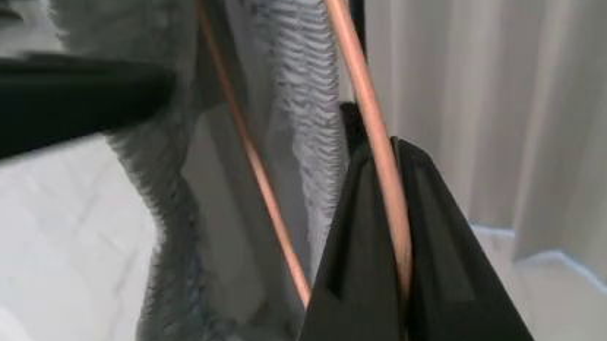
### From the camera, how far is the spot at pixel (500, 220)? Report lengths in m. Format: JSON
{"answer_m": 1.36}

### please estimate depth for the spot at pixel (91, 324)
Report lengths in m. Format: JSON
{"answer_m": 1.34}

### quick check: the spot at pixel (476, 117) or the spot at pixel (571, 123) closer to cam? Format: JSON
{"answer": "spot at pixel (571, 123)"}

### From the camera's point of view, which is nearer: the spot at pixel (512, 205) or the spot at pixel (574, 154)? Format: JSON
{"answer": "spot at pixel (574, 154)"}

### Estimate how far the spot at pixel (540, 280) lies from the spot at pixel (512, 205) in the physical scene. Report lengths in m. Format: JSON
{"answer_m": 0.22}

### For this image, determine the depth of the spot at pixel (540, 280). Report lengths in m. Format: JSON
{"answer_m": 1.23}

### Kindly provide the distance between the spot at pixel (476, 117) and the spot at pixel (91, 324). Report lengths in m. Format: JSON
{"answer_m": 1.18}

